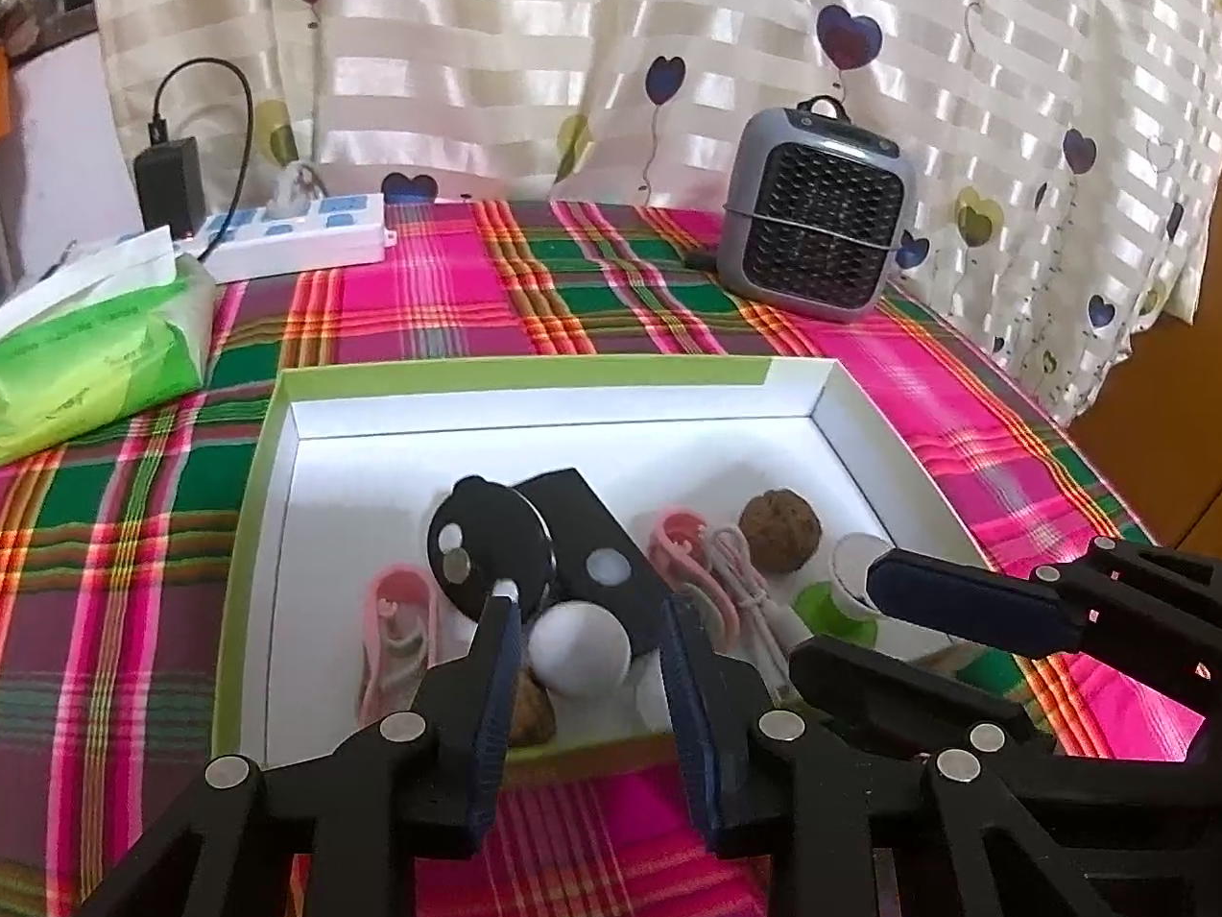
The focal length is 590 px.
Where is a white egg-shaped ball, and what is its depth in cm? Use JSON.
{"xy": [580, 648], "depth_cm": 14.4}
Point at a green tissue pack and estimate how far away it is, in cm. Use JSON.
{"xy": [110, 336], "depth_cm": 20.4}
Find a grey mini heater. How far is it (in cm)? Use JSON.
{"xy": [820, 193], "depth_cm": 31.6}
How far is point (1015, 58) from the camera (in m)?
0.40
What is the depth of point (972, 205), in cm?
54.4
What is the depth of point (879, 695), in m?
0.10
